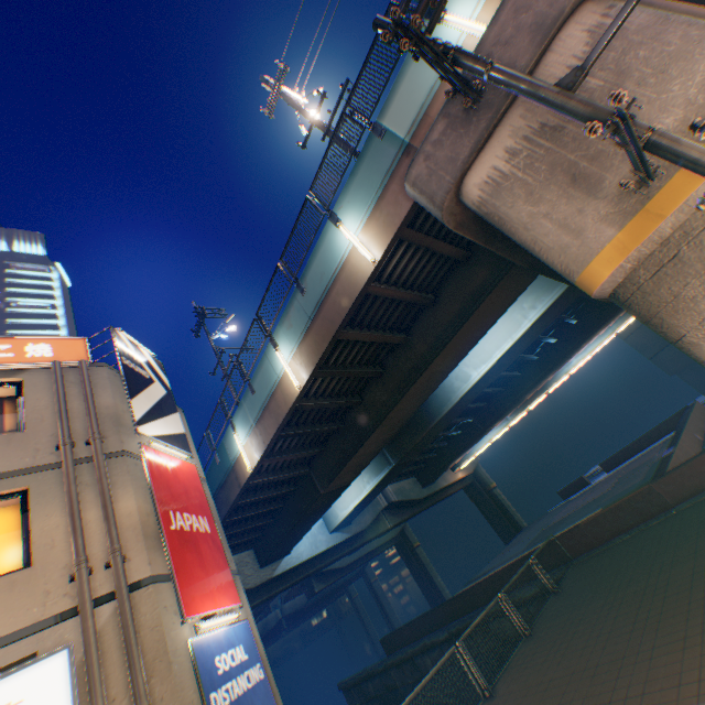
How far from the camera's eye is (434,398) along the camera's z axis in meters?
18.5

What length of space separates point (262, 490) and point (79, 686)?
38.2 feet

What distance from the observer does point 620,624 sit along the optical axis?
7438 millimetres

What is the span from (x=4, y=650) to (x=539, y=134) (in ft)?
38.7

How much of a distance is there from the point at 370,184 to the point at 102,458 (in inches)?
364

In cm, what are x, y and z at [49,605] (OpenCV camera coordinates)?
(-525, 437, 610)

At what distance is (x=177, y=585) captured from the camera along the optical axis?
7488 mm

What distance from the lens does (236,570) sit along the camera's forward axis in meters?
10.2

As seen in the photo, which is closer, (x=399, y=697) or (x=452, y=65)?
(x=452, y=65)

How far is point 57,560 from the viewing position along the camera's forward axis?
6.57 meters

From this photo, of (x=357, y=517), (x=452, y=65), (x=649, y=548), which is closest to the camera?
(x=452, y=65)

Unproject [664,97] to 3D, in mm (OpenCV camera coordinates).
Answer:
(4101, -3349, 4629)

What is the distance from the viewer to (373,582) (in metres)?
60.6

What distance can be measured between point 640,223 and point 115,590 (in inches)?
420

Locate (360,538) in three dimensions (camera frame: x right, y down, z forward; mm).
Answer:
(643, 14456, 27453)

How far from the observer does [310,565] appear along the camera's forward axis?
24.1 meters

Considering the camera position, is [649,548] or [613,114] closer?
[613,114]

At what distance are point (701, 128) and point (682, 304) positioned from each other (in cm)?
317

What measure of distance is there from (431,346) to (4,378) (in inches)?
462

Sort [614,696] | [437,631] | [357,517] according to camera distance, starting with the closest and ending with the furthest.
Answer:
1. [614,696]
2. [437,631]
3. [357,517]

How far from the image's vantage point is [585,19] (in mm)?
5254

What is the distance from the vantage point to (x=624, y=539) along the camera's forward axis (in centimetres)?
1219

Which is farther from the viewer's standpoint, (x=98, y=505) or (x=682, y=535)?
(x=682, y=535)
